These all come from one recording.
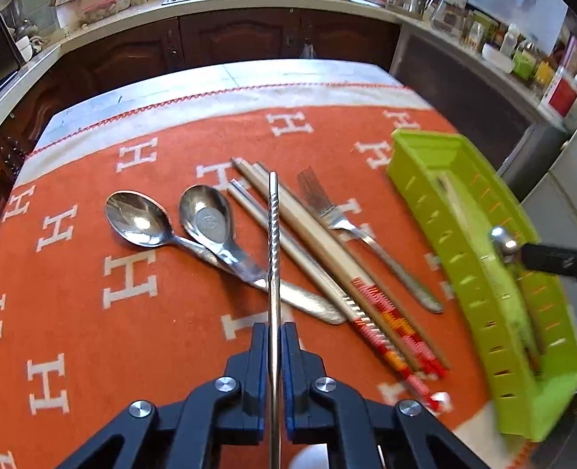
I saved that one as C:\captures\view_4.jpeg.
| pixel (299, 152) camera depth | 27.2 cm |
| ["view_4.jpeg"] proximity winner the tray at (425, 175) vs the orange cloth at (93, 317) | the orange cloth |
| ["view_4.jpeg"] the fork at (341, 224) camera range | 22.1 cm |
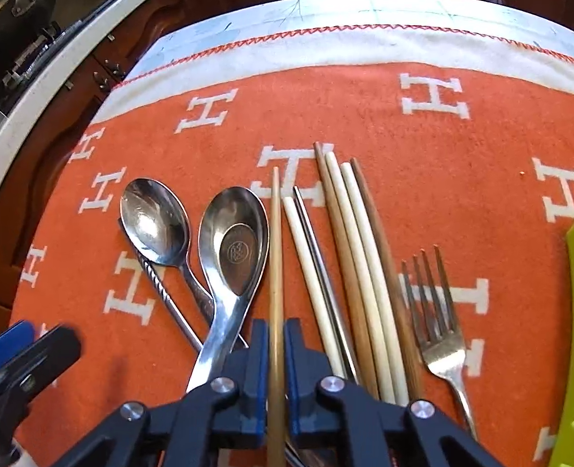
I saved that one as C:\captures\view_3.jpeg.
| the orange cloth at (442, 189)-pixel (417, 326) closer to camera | pixel (417, 326) |
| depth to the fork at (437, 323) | 11.1 cm |
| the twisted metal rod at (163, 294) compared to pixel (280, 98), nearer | the twisted metal rod at (163, 294) |
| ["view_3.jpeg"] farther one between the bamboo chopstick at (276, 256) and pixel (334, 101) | pixel (334, 101) |
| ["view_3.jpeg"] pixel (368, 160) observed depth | 15.8 cm |
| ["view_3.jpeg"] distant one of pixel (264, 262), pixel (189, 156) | pixel (189, 156) |
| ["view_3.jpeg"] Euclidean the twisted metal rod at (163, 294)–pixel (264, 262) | 6.3 cm |
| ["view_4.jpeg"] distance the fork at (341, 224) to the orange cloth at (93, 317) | 20.8 cm |
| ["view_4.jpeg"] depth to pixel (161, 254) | 19.1 cm |
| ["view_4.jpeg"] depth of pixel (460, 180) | 28.1 cm |
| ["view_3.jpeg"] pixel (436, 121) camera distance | 15.7 cm |
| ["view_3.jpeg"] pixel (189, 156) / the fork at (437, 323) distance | 18.8 cm |
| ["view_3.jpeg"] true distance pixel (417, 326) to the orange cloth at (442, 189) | 7.3 cm |
